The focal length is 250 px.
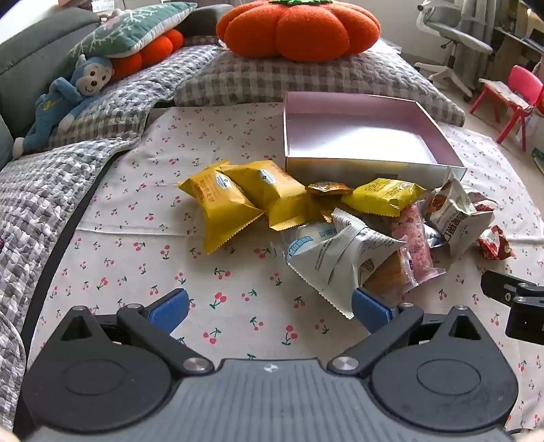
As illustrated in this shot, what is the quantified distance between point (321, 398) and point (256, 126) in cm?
43.1

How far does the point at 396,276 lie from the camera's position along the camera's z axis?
0.688 ft

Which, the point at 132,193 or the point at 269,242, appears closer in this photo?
the point at 269,242

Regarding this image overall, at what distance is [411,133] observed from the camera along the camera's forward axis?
1.280 feet

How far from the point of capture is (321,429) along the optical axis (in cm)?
3.8

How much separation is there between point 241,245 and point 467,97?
75.24 inches

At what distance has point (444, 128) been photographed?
41.4 cm

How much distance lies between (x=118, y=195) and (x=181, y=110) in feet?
0.756

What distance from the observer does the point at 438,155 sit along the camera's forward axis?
329 mm

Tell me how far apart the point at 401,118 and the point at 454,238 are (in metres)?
0.290

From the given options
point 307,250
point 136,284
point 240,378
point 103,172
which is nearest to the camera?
point 240,378

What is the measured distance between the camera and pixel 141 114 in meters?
0.403

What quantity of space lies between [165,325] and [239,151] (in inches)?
12.94

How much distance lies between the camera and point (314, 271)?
0.734ft

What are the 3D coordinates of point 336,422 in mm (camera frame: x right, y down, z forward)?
(14, 39, 40)

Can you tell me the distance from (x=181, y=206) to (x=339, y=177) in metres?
0.208

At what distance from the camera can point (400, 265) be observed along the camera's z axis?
0.206 metres

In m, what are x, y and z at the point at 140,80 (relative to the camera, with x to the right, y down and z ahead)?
(-0.310, -0.361, 0.469)

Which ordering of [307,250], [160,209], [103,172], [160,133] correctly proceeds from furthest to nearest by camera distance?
[160,133] → [103,172] → [160,209] → [307,250]

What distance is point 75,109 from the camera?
0.424 meters

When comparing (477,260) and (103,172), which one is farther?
(103,172)

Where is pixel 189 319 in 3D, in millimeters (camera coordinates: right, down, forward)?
(-79, 86, 230)

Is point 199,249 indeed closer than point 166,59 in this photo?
Yes
